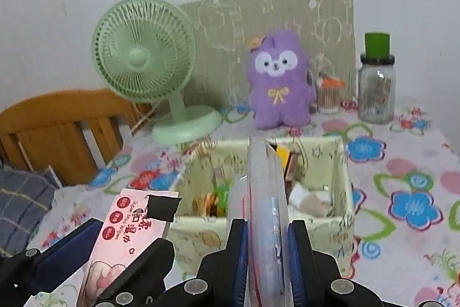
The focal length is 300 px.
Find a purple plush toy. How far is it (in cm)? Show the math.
Pixel: (281, 94)
Opposite edges: (248, 82), (306, 76)
Apparent size = √((306 − 248)² + (82 − 76)²) = 58 px
Real size ≈ 12.5 cm
Depth = focal length × real size ÷ apparent size = 300 × 12.5 ÷ 58 = 64.7 cm
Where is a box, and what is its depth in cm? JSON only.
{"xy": [195, 236], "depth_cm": 27.7}
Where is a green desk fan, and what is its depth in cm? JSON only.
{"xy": [144, 46], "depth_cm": 47.9}
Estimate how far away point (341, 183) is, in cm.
30.8
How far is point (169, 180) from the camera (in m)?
0.51
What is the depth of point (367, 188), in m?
0.43
